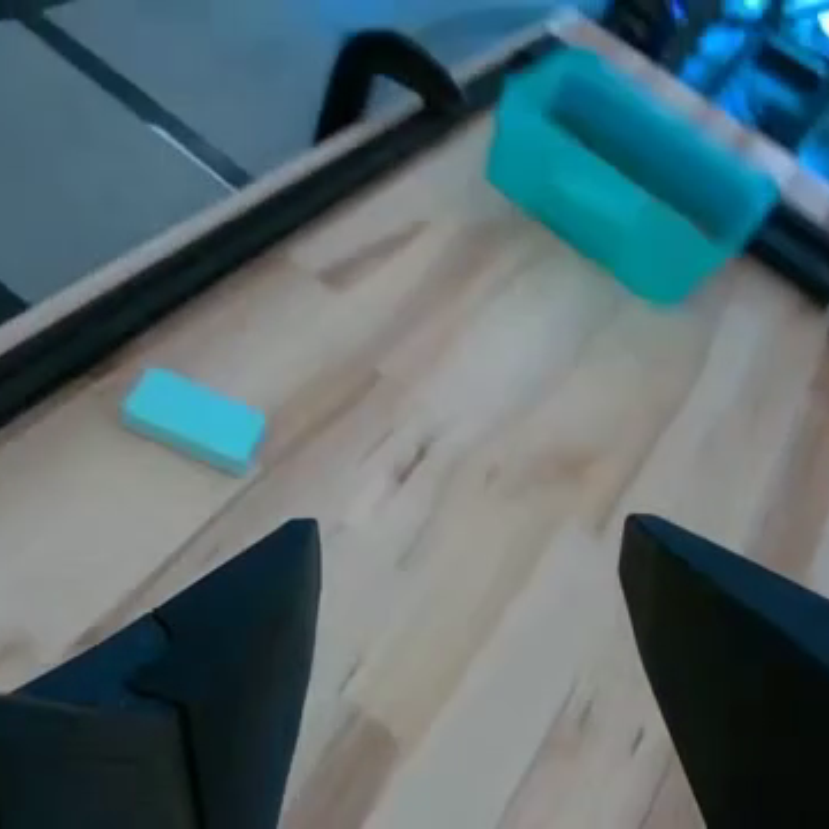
Input: How far are the fingers' ends from the light blue block?
a: 19.0 in
b: 10.2 in
Output: b: 10.2 in
